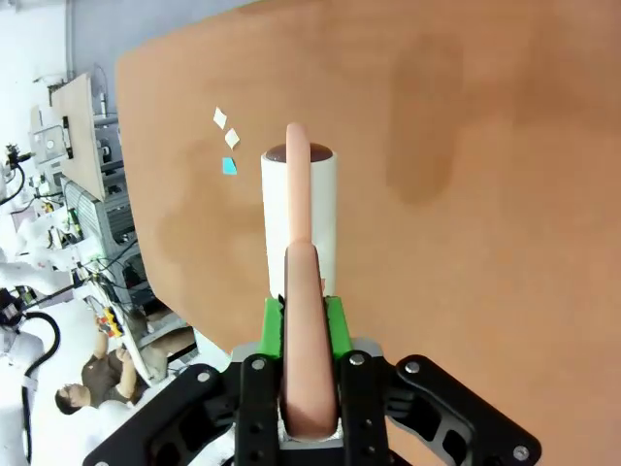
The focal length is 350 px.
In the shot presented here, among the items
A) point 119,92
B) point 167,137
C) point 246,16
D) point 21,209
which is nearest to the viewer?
point 246,16

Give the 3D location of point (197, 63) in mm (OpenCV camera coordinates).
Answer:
(-159, -245, 433)

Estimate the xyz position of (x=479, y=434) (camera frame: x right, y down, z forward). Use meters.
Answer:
(0.045, 0.052, 0.077)

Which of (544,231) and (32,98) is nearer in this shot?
(544,231)

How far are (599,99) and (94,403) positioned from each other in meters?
2.925

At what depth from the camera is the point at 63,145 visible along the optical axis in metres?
1.667

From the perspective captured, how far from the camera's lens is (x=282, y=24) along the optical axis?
323 mm

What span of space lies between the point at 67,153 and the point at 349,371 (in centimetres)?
222.3

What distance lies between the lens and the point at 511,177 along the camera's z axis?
235mm

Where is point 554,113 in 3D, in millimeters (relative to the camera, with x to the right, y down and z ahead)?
(173, -90, 197)

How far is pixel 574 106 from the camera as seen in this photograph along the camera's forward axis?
0.606 ft

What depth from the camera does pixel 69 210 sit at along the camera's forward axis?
194.0 cm

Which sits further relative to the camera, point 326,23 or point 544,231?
point 326,23

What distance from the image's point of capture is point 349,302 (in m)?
0.394

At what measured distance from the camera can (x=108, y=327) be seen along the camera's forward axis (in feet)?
7.401

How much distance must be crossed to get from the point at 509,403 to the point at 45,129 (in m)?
2.276

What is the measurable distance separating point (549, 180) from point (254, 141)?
0.320 metres

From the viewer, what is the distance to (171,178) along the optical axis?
576 mm

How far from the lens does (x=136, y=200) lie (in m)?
0.723

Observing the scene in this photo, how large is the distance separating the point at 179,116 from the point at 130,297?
5.219 feet

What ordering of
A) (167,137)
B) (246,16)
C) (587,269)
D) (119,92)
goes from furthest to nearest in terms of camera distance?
(119,92)
(167,137)
(246,16)
(587,269)

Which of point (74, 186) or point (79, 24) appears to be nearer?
point (74, 186)

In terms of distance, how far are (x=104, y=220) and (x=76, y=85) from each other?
0.711 metres
